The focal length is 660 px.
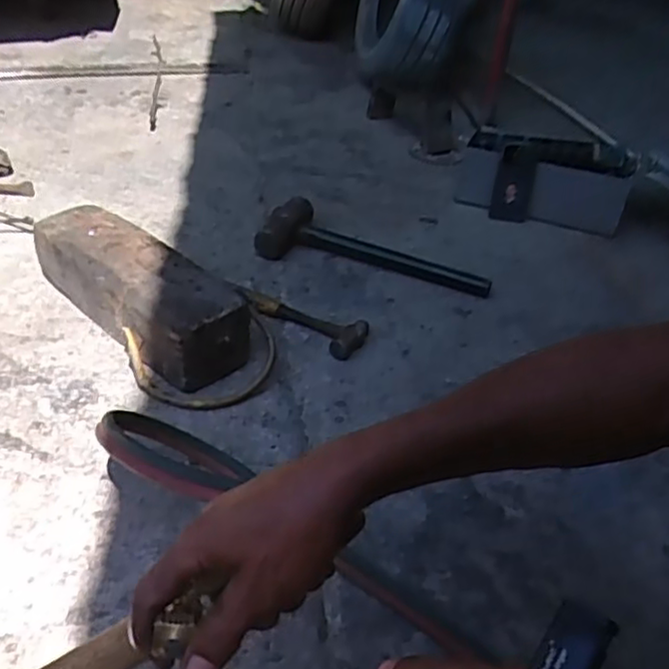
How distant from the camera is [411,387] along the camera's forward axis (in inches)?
38.08

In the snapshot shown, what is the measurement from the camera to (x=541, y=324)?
3.765ft

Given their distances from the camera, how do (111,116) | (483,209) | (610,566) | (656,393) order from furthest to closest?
(111,116)
(483,209)
(610,566)
(656,393)

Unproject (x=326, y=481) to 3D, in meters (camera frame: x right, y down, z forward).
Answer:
(-0.005, 0.081, 0.363)

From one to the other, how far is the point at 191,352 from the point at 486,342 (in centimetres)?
48.0

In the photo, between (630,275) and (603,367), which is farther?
(630,275)

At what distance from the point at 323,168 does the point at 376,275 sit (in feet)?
1.603

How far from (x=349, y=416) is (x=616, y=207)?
813 millimetres

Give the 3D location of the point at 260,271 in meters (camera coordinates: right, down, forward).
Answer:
(-0.134, -0.114, 1.195)

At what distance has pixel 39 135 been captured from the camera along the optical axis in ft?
5.281

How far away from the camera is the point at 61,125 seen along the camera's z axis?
165.0cm

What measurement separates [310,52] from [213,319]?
6.351 feet

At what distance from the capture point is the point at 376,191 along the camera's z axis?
1.499 meters

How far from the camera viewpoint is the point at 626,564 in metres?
0.742

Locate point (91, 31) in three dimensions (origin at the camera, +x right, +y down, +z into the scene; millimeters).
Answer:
(-841, -1048, 2291)

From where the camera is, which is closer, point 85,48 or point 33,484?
point 33,484

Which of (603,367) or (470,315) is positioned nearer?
(603,367)

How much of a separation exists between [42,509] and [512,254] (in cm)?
91.9

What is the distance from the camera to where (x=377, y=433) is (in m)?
0.375

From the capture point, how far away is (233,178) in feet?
4.888

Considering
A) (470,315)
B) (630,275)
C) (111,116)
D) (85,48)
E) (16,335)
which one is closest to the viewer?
(16,335)

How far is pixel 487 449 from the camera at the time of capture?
1.287 feet

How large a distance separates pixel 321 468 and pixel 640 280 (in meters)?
1.103
